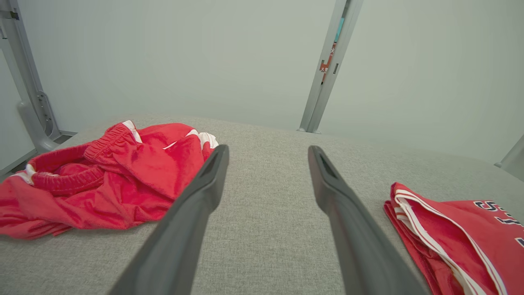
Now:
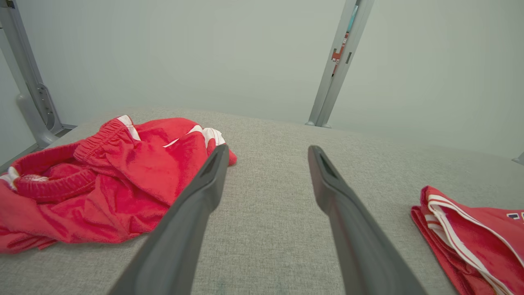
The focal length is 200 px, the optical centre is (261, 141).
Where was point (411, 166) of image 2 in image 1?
[389, 167]
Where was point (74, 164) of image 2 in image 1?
[82, 163]
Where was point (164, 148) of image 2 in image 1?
[164, 150]
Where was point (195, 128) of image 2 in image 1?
[192, 132]
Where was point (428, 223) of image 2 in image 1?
[397, 214]
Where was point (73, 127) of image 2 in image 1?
[71, 133]
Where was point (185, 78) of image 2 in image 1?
[181, 87]
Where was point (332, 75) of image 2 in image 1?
[321, 83]
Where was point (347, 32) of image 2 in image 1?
[334, 42]
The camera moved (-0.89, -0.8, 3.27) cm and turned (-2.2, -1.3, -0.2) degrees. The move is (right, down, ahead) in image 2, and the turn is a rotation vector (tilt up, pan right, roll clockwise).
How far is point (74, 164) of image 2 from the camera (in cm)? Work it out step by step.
Same point in image 1: (82, 163)
Lens distortion: too large to triangulate
Estimated depth: about 22.6 cm
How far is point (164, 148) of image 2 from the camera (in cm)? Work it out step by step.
Same point in image 1: (164, 150)
Lens distortion: small
Corrected for the turn = (164, 150) rotated by (2.2, 1.3, 0.2) degrees = (170, 142)
Disparity in x = 170 - 164 = 6 px, too small to triangulate
Estimated depth: about 25.3 cm
